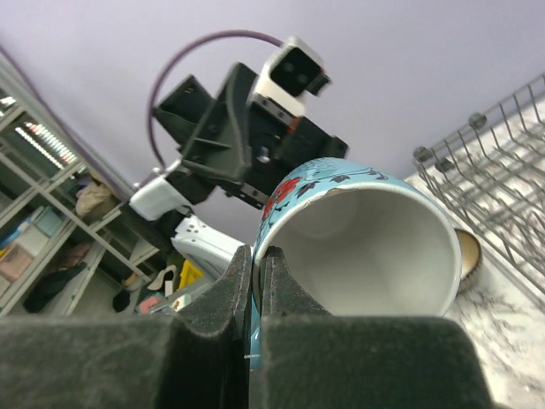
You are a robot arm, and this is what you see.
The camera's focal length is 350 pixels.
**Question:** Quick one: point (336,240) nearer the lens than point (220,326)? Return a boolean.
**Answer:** False

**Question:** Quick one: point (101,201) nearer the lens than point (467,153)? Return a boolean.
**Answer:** False

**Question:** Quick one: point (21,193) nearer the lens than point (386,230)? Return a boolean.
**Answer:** False

